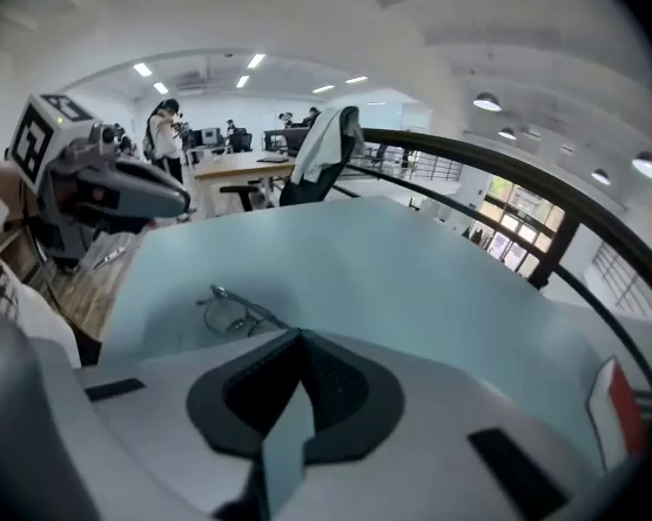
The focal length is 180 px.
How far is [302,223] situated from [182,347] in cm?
33.9

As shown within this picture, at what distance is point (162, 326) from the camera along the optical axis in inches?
6.43

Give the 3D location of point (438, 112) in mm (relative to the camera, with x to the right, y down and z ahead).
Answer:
(3053, -3729, 3330)

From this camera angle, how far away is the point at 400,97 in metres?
3.425

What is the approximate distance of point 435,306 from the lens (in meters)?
0.256

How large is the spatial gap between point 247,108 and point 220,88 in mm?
956

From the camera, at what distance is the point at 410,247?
1.268ft

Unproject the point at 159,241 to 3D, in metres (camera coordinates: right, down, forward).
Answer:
(-0.362, -0.036, 0.288)

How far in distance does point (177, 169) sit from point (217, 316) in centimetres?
241.9

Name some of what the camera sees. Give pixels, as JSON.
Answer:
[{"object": "glasses", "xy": [230, 312]}]

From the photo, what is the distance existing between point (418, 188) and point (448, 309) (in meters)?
0.684

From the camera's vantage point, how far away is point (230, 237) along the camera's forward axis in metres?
0.333

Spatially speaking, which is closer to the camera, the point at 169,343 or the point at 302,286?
the point at 169,343

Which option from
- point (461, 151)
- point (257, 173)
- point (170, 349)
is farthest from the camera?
point (257, 173)

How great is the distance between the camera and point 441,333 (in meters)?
0.219

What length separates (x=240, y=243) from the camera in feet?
1.056

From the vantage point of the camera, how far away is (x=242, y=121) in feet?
11.973
